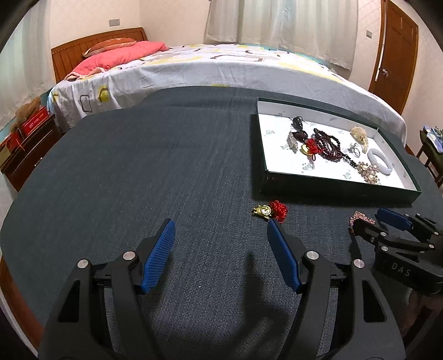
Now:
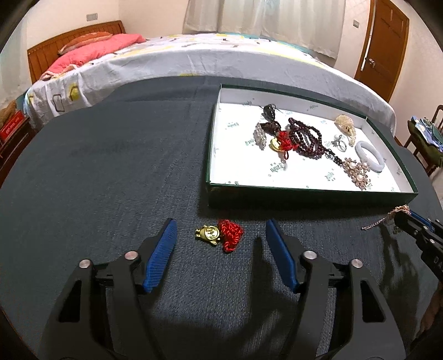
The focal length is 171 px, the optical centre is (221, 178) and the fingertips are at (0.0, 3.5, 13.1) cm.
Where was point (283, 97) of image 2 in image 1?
[307, 110]
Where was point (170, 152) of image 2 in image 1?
[222, 151]
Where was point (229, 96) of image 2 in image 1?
[264, 108]
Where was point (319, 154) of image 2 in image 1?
[338, 158]
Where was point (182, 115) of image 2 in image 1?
[224, 122]
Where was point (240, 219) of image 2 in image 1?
[284, 202]
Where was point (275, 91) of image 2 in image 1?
[301, 105]
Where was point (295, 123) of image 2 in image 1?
[318, 133]
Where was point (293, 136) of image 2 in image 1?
[318, 143]
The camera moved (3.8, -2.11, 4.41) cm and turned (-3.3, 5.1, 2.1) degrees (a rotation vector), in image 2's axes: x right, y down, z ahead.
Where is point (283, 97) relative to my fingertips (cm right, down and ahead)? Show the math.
Same point in image 1: (307, 110)
Lens distortion: too large to triangulate
Depth by eye ≈ 26.4 cm
Right of the camera ≈ 10.8 cm
Down from the camera ≈ -14.4 cm
Offset = (right, down, depth) - fingertips = (10.8, -14.4, 26.4) - (0.0, 3.5, 13.1) = (10.8, -17.9, 13.3) cm
Would closing now pinch that exact spot? no
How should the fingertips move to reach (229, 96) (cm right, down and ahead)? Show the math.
Same point in image 1: (264, 108)
Lens distortion: too large to triangulate
Depth by eye ≈ 26.8 cm
Right of the camera ≈ 1.3 cm
Down from the camera ≈ -14.1 cm
Offset = (right, down, depth) - fingertips = (1.3, -14.1, 26.8) - (0.0, 3.5, 13.1) = (1.3, -17.6, 13.7) cm
Would closing now pinch that exact spot? no
